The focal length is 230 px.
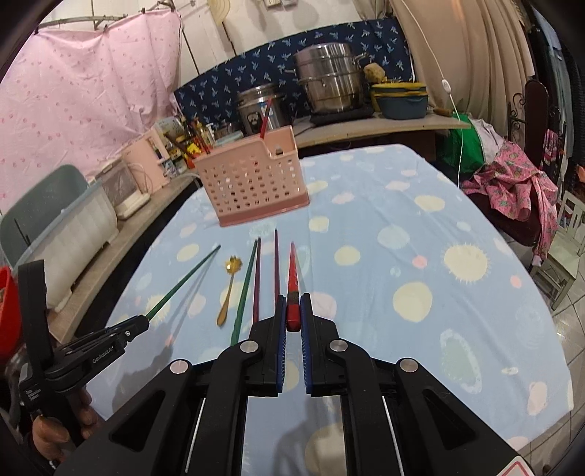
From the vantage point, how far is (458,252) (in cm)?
23.5

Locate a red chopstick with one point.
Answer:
(292,282)

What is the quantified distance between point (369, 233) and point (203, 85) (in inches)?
55.63

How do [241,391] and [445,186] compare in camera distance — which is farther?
[445,186]

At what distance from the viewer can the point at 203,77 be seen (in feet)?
3.38

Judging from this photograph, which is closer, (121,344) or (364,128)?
(121,344)

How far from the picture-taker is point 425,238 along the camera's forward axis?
0.27 metres

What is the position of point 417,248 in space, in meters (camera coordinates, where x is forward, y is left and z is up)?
(0.263, -0.160, -0.003)

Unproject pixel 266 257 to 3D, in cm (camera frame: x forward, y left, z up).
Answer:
(33.2, 4.1, -1.7)

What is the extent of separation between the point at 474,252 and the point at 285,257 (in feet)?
0.87

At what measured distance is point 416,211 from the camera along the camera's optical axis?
0.32 m

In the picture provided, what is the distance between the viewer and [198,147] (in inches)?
43.58

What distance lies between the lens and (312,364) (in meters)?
0.07

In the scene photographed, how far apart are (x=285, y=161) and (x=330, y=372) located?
0.36 metres

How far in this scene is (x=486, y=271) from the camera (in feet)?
0.66

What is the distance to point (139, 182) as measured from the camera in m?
0.74

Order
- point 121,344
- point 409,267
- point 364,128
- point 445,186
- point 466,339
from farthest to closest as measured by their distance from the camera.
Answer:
point 364,128, point 445,186, point 409,267, point 466,339, point 121,344

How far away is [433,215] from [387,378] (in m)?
0.32
